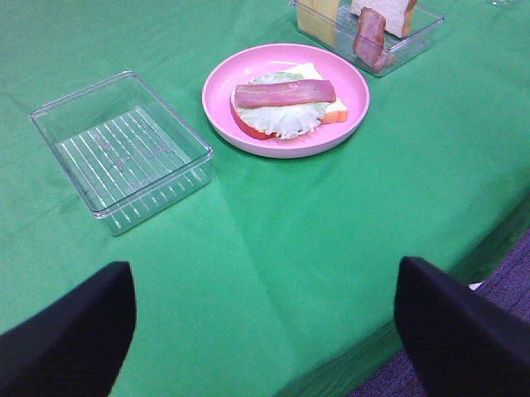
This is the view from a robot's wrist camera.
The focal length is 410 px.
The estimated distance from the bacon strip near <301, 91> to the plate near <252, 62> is 10.5 centimetres.
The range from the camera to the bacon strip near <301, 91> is 51.4 centimetres.
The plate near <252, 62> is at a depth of 57.9 centimetres.
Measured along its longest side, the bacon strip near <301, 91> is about 12.6 centimetres.
